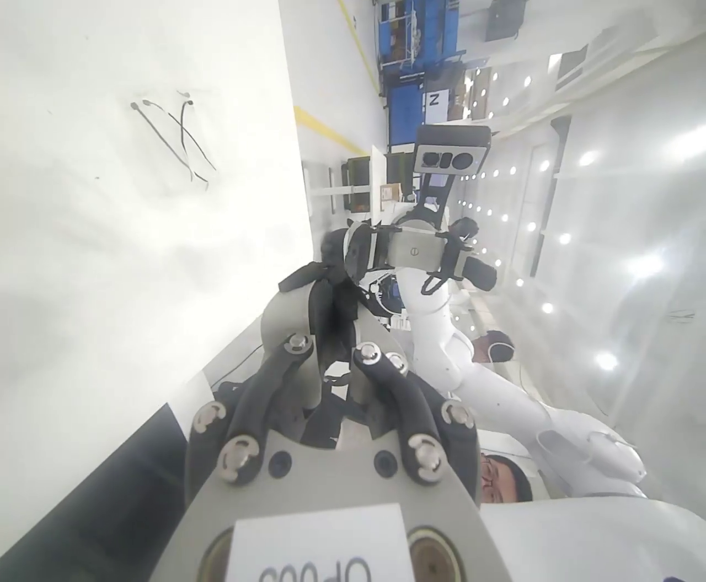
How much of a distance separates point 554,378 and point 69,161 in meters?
6.080

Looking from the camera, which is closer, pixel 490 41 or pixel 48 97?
pixel 48 97

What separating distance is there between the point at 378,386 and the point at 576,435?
1.814 feet

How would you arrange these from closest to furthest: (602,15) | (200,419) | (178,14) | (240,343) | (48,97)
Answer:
1. (200,419)
2. (48,97)
3. (178,14)
4. (240,343)
5. (602,15)

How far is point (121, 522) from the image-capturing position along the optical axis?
0.483 metres

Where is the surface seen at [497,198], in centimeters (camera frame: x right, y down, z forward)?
(392.1, -226.6, 611.7)

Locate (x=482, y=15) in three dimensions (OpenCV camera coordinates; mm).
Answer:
(2426, -4630, 4161)

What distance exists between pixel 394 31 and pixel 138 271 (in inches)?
245.26

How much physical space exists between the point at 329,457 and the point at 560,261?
6.148m

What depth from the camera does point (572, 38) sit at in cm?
409.1

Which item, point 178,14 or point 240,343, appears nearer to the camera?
point 178,14

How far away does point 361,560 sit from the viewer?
0.150 ft

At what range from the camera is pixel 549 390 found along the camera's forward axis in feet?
14.278

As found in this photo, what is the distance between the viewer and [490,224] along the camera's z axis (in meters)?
6.258

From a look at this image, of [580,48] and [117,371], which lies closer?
[117,371]

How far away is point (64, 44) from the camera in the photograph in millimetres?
190

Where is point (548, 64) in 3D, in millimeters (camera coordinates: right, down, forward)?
(3915, -4207, 4608)

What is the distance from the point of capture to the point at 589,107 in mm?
4315

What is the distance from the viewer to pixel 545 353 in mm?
4669

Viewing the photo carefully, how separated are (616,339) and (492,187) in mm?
4154

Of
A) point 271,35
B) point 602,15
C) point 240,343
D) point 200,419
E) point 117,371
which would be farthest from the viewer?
point 602,15

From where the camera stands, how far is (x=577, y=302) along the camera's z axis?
13.795 ft

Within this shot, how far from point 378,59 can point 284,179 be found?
5.785 m
